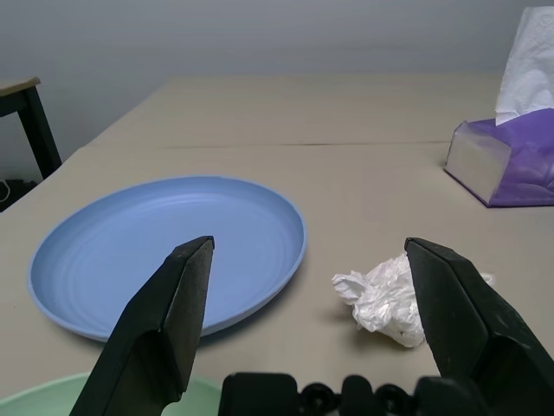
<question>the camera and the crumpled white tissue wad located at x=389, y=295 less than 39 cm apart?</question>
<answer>Yes</answer>
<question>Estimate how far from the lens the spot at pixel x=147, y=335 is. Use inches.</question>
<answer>3.0 in.</answer>
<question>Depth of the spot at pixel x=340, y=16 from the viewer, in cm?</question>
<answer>Around 115.9 cm.</answer>
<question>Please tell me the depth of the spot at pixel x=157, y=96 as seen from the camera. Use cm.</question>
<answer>78.2 cm.</answer>
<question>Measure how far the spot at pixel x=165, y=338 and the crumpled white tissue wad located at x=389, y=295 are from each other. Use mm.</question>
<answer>About 139 mm.</answer>
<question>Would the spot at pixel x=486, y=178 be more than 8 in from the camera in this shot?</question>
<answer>Yes</answer>
